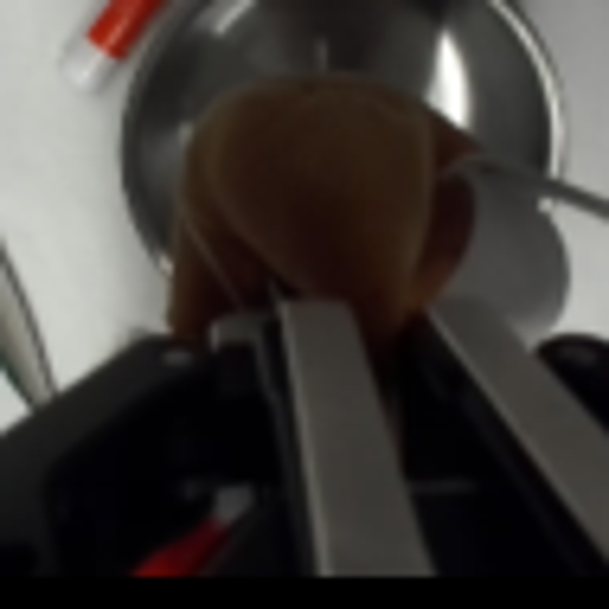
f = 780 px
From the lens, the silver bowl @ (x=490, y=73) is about 26.4 centimetres away.
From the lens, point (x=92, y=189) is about 29.2 centimetres away.
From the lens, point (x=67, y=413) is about 9.7 centimetres away.
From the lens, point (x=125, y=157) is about 26.2 centimetres away.
